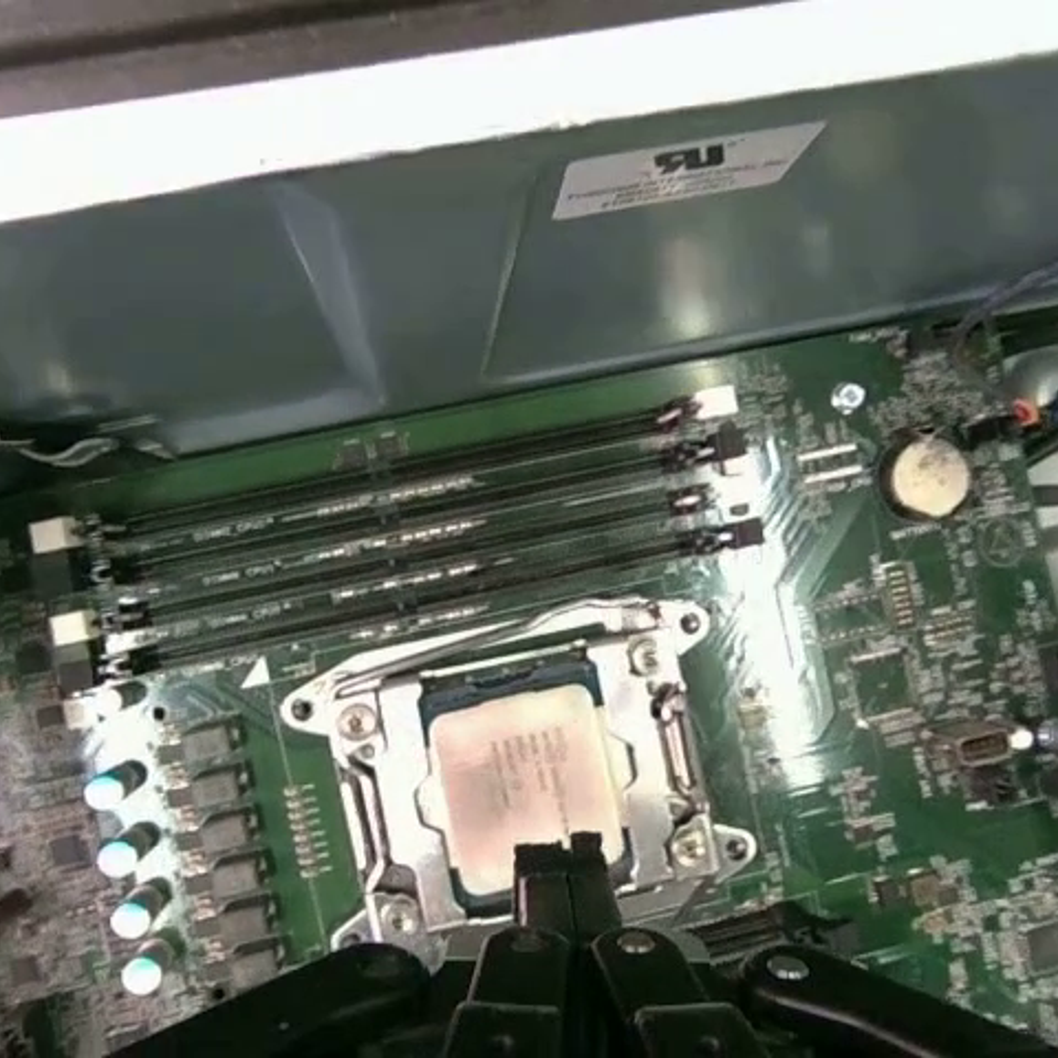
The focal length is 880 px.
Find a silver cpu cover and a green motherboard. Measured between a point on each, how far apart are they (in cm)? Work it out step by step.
Silver cpu cover: pixel (543, 759), depth ≈ 20.1 cm
Green motherboard: pixel (18, 651), depth ≈ 19.8 cm
Gap across the image ≈ 12.2 cm
Depth gap = 20.1 - 19.8 = 0.3 cm
Straight-line distance = √(gap across the image² + depth gap²) = √(12.2² + 0.3²) = 12.2 cm
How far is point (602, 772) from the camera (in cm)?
20.2
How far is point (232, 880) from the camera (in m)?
0.194
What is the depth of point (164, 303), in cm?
11.5
